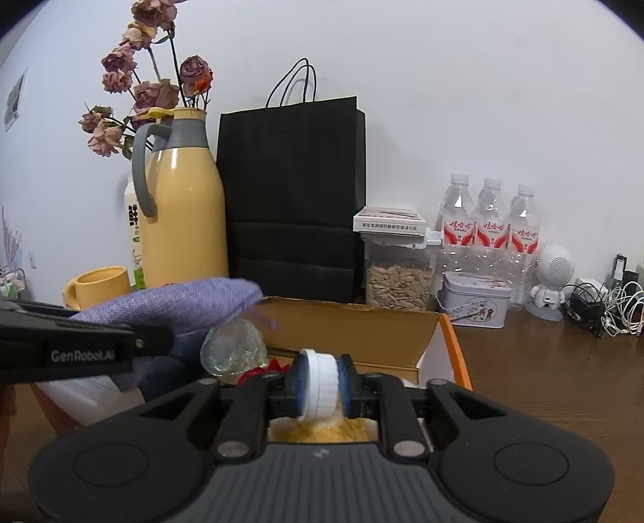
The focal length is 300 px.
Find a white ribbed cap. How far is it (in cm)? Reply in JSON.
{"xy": [320, 391], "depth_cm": 10.8}
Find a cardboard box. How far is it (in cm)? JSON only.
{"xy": [417, 347], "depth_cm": 29.5}
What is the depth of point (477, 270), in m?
0.461
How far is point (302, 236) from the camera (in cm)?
46.2
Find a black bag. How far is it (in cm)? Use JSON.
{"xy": [292, 166], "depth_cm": 43.6}
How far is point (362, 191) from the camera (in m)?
0.454
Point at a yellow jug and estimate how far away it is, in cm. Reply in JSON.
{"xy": [180, 189], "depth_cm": 34.9}
